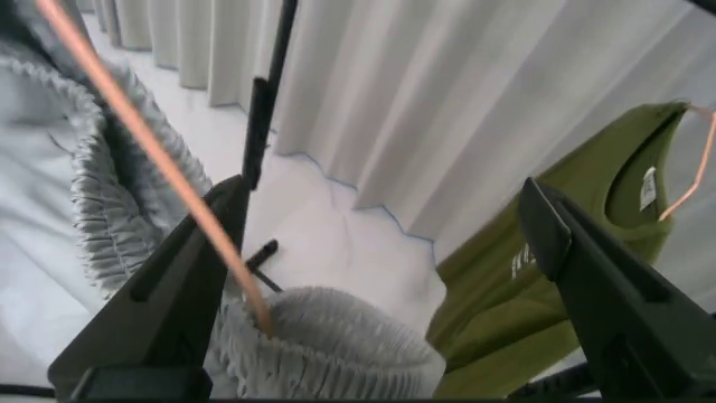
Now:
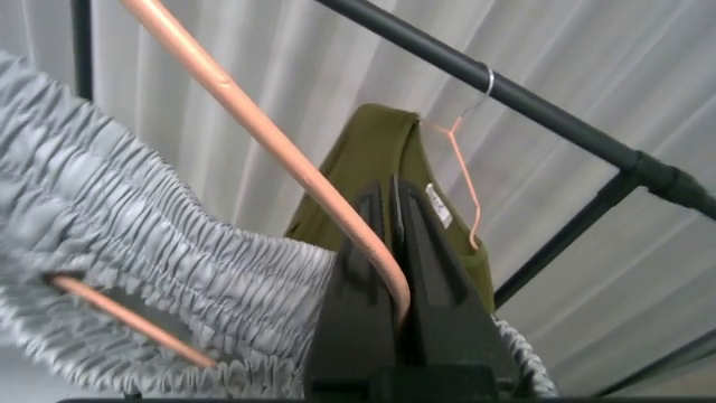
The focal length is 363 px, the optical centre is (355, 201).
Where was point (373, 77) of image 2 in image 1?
[548, 44]
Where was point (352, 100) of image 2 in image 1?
[517, 69]
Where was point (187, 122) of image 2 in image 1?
[334, 80]
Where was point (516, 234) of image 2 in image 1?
[691, 248]
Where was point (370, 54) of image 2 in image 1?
[552, 16]
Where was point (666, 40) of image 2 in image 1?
out of view
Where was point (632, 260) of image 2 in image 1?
out of view
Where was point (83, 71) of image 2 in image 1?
[287, 18]
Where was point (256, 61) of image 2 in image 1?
[417, 20]
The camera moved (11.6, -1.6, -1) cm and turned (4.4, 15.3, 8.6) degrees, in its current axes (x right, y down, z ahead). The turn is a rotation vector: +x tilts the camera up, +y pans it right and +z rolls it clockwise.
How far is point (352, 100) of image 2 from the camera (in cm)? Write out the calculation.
Same point in image 1: (517, 69)
Lens distortion: small
Corrected for the turn = (517, 69) rotated by (-4.4, -15.3, -8.6) degrees = (392, 94)
Parallax in x = 392 - 352 = 40 px
Pixels from centre = 392 - 355 = 37 px
Depth = (focal length × move right - pixels from centre × move ahead) / parallax = (363 × 11.6 - 37 × (-1)) / 40 = (4210.8 - (-37)) / 40 = 4247.8 / 40 = 106.2 cm
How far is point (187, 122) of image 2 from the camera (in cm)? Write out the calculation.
Same point in image 1: (334, 80)
Lens distortion: small
Corrected for the turn = (334, 80) rotated by (-4.4, -15.3, -8.6) degrees = (218, 116)
Parallax in x = 218 - 187 = 31 px
Pixels from centre = 218 - 355 = -137 px
Depth = (focal length × move right - pixels from centre × move ahead) / parallax = (363 × 11.6 - (-137) × (-1)) / 31 = (4210.8 - 137) / 31 = 4073.8 / 31 = 131.4 cm
